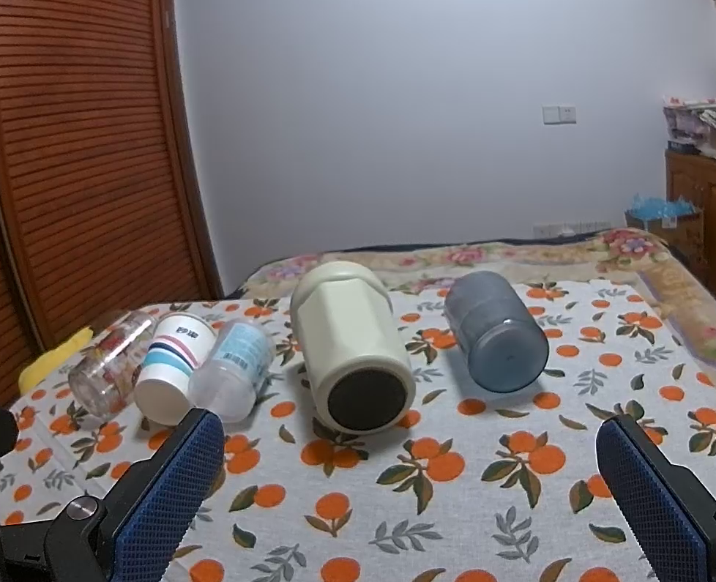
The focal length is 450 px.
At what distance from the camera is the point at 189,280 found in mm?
1434

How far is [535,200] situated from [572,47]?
830mm

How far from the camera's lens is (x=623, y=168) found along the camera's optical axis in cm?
198.0

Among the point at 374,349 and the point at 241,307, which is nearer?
the point at 374,349

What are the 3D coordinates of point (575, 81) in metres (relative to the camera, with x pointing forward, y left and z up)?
(1.878, -1.059, 1.050)

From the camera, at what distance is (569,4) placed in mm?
1723

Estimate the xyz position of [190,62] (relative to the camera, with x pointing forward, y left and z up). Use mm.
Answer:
(2223, 992, 1287)

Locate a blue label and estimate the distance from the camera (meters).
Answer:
(244, 345), 0.363 meters

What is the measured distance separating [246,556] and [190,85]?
2.607m

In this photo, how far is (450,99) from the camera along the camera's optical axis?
205.5 centimetres

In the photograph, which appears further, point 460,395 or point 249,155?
point 249,155

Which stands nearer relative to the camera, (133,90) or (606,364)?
(606,364)

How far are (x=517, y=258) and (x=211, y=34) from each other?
2041 millimetres

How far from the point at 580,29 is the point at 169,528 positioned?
7.981 ft

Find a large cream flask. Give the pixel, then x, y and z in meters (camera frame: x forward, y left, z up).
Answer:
(353,352), at (0.288, 0.003, -0.039)

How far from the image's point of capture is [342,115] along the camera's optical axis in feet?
7.192

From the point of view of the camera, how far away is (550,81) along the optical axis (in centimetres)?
191.0

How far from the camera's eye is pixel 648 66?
1740mm

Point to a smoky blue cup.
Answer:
(496, 330)

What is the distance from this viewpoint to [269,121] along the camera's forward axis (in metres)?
2.279
